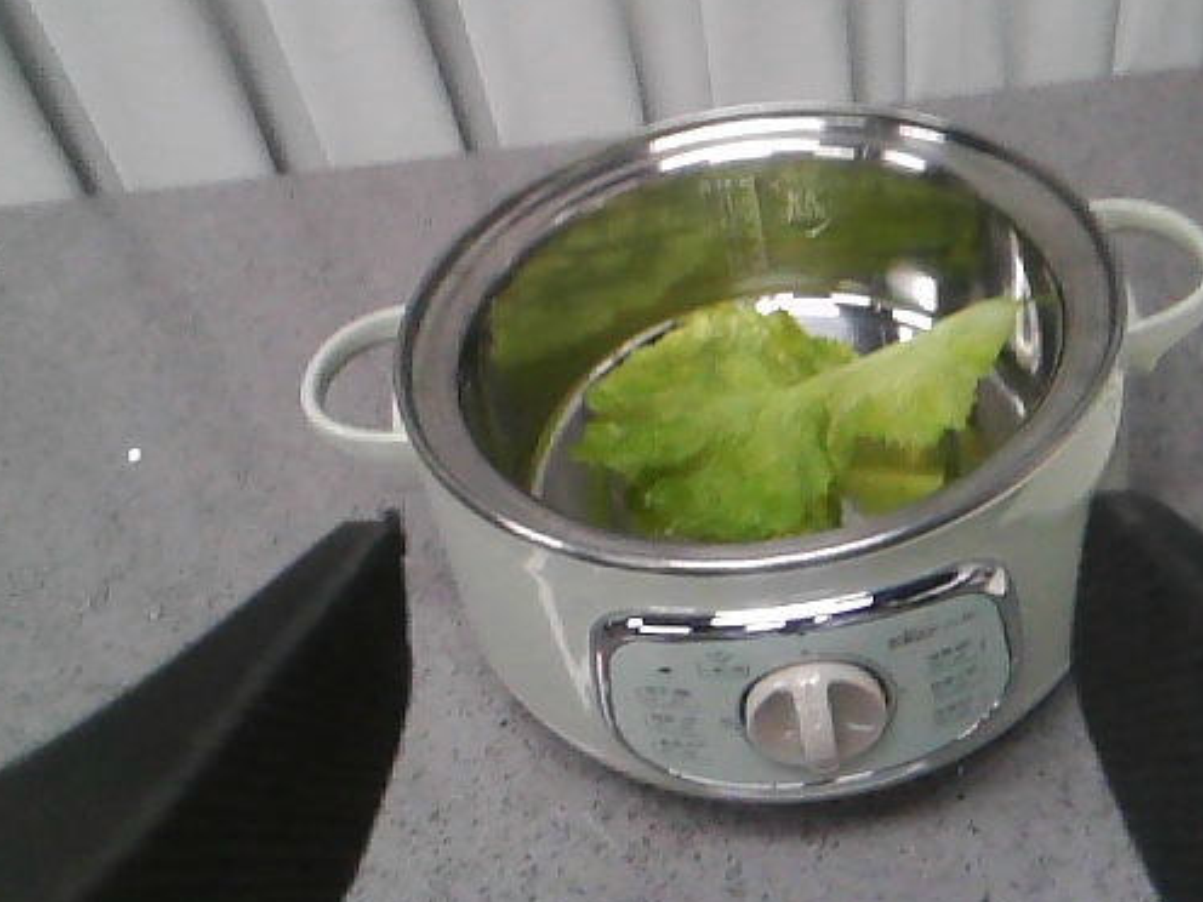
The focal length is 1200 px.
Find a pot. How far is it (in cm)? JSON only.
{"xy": [840, 660], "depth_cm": 31.5}
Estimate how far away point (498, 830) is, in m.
0.40
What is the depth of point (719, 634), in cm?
31.2
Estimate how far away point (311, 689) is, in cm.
9.5
